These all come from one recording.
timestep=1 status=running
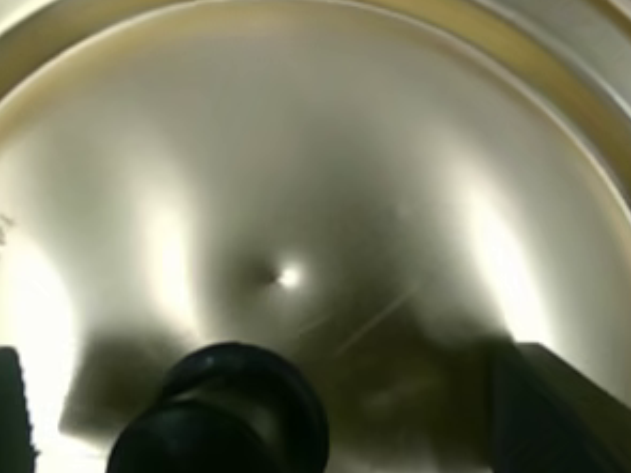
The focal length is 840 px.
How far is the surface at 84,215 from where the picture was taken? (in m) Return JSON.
{"value_m": 0.14}

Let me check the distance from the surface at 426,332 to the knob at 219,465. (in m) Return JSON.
{"value_m": 0.04}

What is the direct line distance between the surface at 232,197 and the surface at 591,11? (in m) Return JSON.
{"value_m": 0.06}

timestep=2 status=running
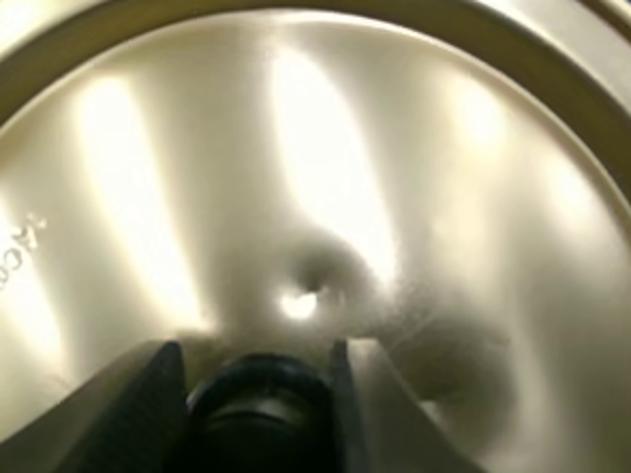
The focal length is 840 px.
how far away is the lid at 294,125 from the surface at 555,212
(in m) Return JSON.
{"value_m": 0.05}

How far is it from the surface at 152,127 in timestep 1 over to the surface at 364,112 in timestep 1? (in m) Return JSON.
{"value_m": 0.03}

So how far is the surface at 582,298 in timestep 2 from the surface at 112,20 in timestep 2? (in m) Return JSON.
{"value_m": 0.10}

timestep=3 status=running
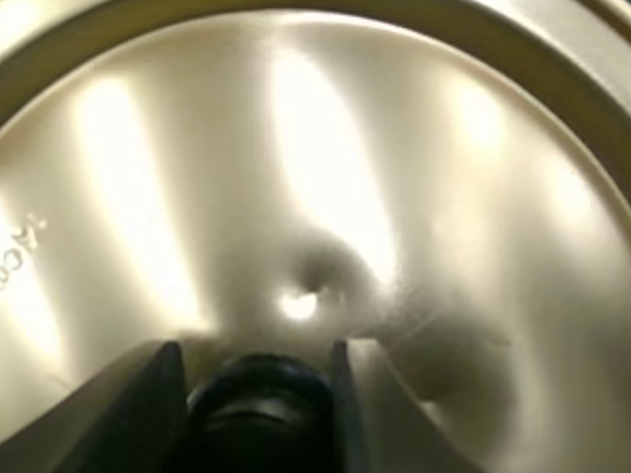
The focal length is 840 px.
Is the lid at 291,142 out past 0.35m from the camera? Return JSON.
{"value": false}

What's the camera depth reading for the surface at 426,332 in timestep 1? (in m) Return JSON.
{"value_m": 0.13}

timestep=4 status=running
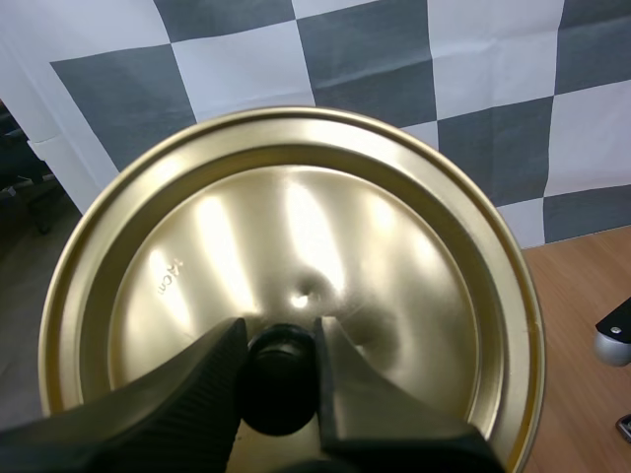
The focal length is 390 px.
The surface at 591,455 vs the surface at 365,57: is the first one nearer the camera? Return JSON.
{"value": true}

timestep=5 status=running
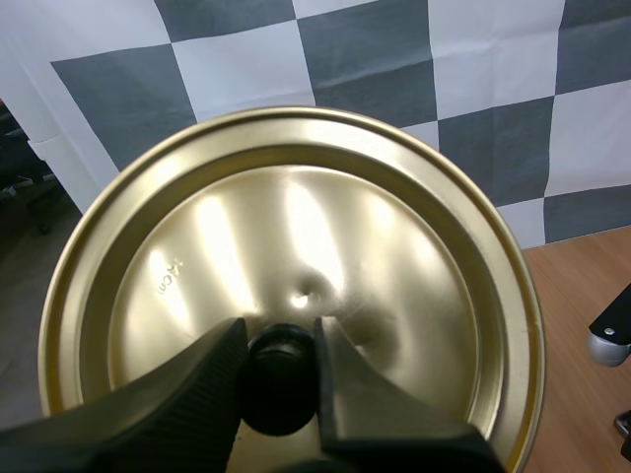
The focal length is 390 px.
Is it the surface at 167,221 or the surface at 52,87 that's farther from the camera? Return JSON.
{"value": "surface at 52,87"}

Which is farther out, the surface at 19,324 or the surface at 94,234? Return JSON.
{"value": "surface at 19,324"}

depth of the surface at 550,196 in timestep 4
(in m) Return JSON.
{"value_m": 0.58}

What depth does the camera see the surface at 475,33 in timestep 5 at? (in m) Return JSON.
{"value_m": 0.47}

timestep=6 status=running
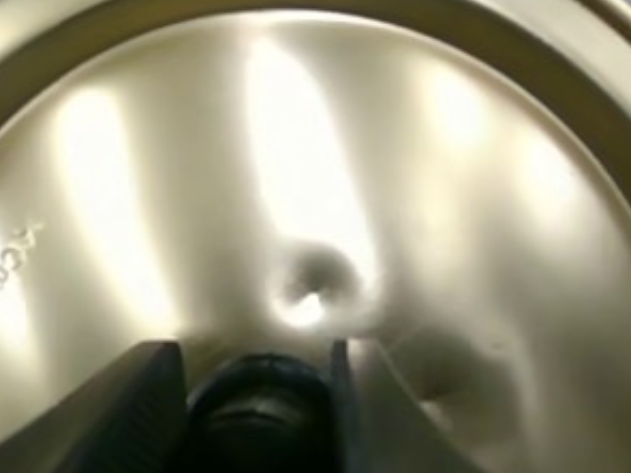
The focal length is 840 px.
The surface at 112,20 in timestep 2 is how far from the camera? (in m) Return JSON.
{"value_m": 0.15}

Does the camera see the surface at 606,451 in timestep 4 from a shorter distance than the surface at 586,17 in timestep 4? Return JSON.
{"value": true}

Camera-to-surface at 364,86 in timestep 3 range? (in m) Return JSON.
{"value_m": 0.15}

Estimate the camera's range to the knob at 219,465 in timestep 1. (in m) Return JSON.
{"value_m": 0.10}

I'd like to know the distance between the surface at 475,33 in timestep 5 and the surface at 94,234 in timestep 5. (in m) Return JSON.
{"value_m": 0.49}

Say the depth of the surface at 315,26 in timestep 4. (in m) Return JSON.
{"value_m": 0.46}

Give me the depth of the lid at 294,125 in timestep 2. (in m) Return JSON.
{"value_m": 0.15}

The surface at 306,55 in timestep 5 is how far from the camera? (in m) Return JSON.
{"value_m": 0.47}

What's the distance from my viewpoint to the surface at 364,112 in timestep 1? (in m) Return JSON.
{"value_m": 0.13}

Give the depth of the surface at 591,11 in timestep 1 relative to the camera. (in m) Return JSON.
{"value_m": 0.12}

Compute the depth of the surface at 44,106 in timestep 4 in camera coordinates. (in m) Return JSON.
{"value_m": 0.50}

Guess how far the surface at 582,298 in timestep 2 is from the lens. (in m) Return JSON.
{"value_m": 0.15}

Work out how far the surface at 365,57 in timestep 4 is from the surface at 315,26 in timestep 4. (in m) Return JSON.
{"value_m": 0.07}

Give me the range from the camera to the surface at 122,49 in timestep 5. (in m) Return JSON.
{"value_m": 0.46}

